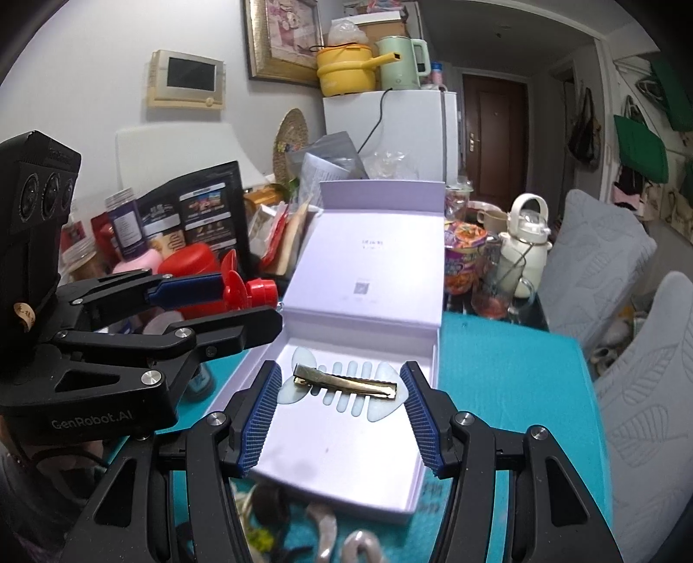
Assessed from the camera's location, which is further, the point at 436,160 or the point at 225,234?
the point at 436,160

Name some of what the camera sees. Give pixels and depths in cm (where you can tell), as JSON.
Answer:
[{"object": "glass mug", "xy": [494, 295]}, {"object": "white teapot", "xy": [526, 243], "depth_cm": 37.8}, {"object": "fishbone-shaped hair clip", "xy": [344, 388]}, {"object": "open lilac gift box", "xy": [347, 433], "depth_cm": 26.6}]

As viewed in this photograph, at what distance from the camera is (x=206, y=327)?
100mm

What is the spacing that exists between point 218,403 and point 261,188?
535mm

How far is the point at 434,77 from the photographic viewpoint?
75.9cm

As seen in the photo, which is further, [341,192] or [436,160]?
[436,160]

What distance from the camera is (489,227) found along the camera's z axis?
0.647 m

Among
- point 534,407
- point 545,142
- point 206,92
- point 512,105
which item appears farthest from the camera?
point 512,105

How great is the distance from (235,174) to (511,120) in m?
3.780

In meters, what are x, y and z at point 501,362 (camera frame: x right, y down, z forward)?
(0.220, 0.092, 0.310)

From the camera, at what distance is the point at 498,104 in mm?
2360

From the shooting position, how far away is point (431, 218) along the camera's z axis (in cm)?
41.7

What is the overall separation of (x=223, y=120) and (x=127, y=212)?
1.367 feet

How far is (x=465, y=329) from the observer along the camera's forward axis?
0.369m

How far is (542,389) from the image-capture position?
0.846 feet

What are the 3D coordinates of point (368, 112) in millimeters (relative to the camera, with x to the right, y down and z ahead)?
(100, -667, 807)

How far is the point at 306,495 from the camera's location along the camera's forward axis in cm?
18.2

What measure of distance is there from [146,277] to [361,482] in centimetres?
25.4
